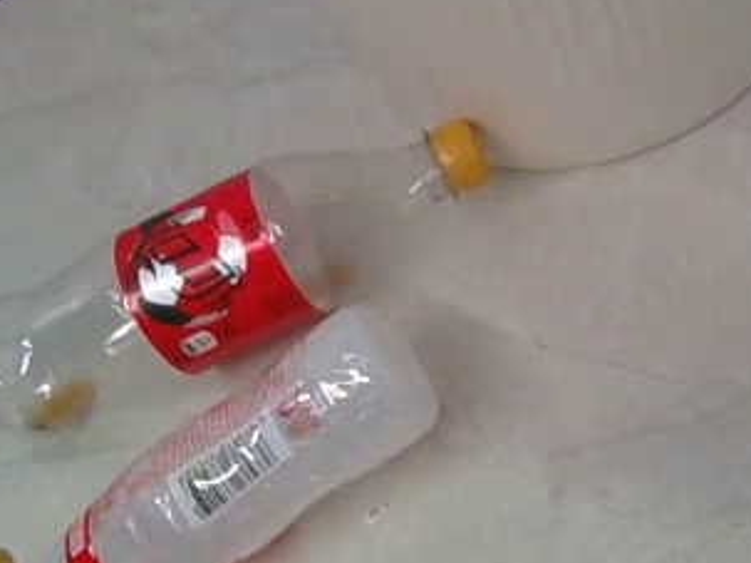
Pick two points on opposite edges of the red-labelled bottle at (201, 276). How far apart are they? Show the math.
Actual span ≈ 6.7 cm
Opposite edges: (167, 208), (239, 352)
Apparent span = √((239 − 167)² + (352 − 208)²) = 161 px
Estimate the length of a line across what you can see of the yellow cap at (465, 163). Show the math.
Actual span ≈ 2.9 cm
Opposite edges: (446, 125), (478, 187)
Apparent span = √((478 − 446)² + (187 − 125)²) = 70 px
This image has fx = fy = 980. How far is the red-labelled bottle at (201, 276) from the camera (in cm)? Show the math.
Distance from the camera = focal length × actual span ÷ apparent span = 980 × 6.7 ÷ 161 = 40.8 cm
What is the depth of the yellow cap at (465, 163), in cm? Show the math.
Distance from the camera = focal length × actual span ÷ apparent span = 980 × 2.9 ÷ 70 = 40.6 cm
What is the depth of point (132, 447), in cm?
42.9
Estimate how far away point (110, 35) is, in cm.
62.4
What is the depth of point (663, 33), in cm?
37.5
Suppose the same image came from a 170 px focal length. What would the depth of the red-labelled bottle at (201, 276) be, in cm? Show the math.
Distance from the camera = focal length × actual span ÷ apparent span = 170 × 6.7 ÷ 161 = 7.1 cm
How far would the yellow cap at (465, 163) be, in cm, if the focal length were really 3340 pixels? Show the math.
Distance from the camera = focal length × actual span ÷ apparent span = 3340 × 2.9 ÷ 70 = 138.4 cm
